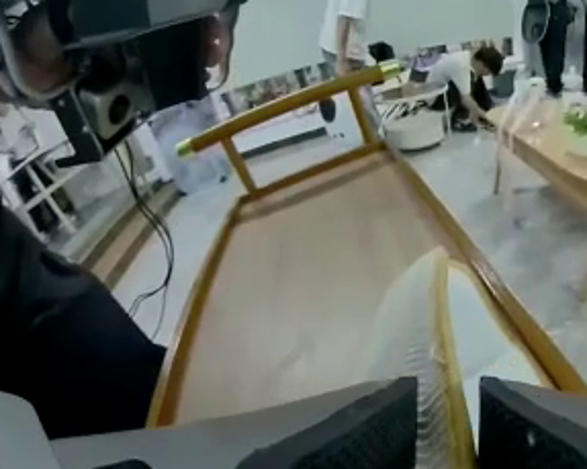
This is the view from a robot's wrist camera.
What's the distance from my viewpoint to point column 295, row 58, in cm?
I'd say 346.3 cm.
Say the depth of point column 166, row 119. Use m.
Looks like 3.308 m.
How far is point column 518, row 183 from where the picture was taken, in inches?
It's roughly 53.4 in from the lens.
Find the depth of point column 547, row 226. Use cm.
101.9 cm.
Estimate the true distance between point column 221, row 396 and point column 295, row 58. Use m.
I'd say 3.844 m.
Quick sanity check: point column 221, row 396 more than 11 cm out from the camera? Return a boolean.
True
